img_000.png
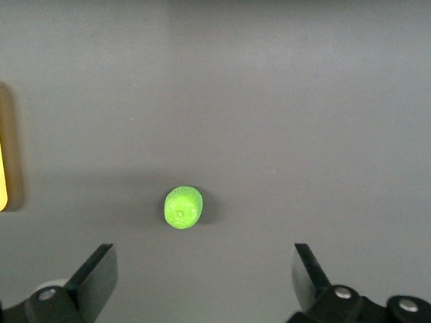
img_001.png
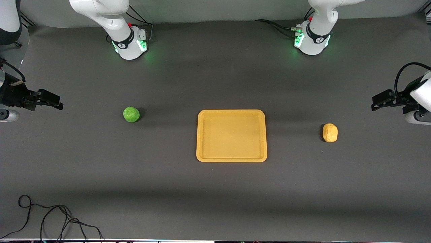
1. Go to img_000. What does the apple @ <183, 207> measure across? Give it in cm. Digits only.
7.2
